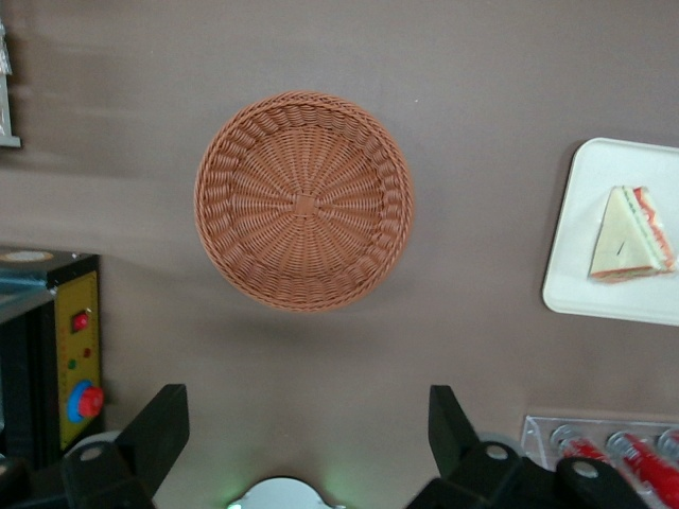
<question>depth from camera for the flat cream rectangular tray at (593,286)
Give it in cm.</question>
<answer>64.2 cm</answer>
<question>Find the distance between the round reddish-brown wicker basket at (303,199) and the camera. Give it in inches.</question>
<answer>23.2 in</answer>
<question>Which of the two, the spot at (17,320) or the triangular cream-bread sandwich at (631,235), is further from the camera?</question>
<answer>the triangular cream-bread sandwich at (631,235)</answer>
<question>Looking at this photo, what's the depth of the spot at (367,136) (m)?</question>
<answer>0.547 m</answer>
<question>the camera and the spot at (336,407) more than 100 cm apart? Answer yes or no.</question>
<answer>no</answer>
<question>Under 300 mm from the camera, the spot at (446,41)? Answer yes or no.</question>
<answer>no</answer>
